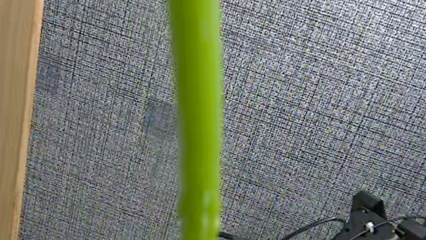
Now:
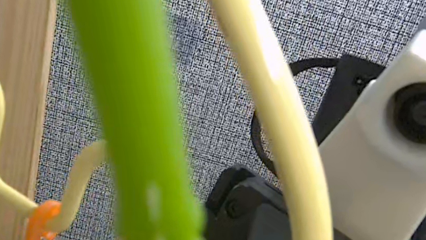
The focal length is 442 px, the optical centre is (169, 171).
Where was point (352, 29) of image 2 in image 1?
[316, 121]
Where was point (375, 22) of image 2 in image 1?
[337, 116]
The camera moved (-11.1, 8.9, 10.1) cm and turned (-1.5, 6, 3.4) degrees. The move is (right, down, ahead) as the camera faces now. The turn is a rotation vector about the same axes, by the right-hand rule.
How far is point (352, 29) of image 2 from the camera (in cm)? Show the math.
Match in image 1: (316, 121)
Lens distortion: small, but non-square pixels can throw off triangulation
Depth by eye ~ 66.7 cm
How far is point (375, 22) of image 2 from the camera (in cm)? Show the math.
Match in image 1: (337, 116)
Lens distortion: small, but non-square pixels can throw off triangulation
Depth by eye ~ 66.2 cm
